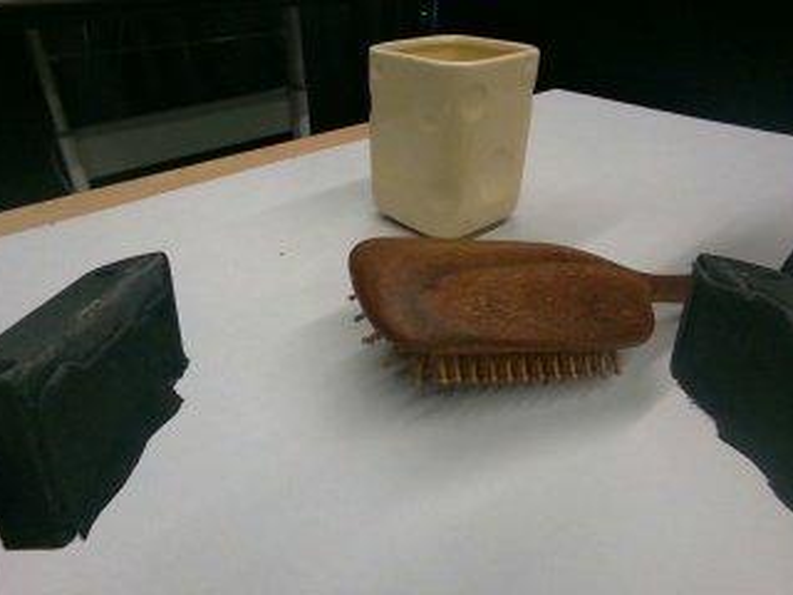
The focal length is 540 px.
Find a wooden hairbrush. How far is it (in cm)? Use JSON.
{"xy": [491, 311], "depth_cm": 22.1}
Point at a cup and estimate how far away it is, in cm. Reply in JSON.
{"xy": [452, 80], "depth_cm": 28.6}
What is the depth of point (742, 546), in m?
0.176
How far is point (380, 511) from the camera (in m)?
0.187
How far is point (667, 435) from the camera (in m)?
0.216
